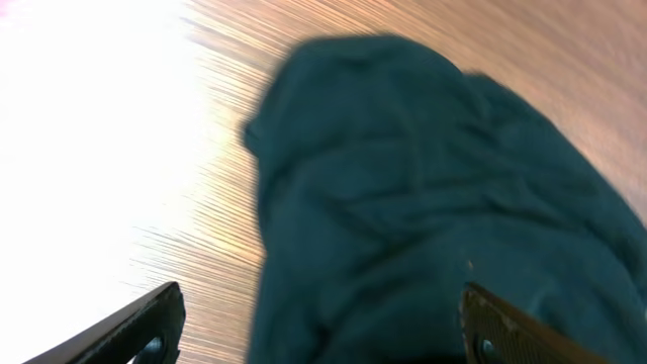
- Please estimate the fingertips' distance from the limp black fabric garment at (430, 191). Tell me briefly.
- About 20 centimeters from the limp black fabric garment.
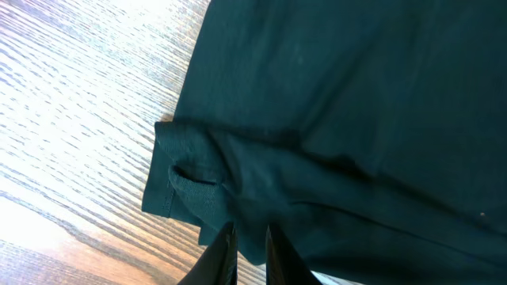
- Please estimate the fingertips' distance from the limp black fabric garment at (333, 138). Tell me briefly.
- About 12 centimeters from the limp black fabric garment.
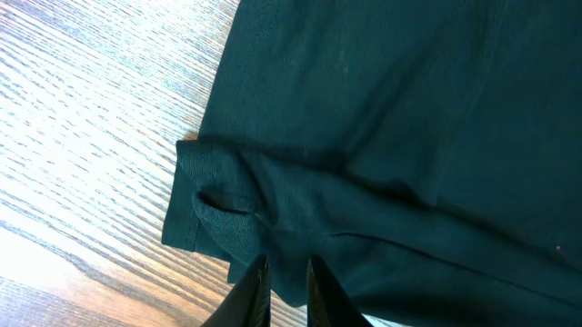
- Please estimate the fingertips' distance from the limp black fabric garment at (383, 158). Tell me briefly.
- About 11 centimeters from the limp black fabric garment.
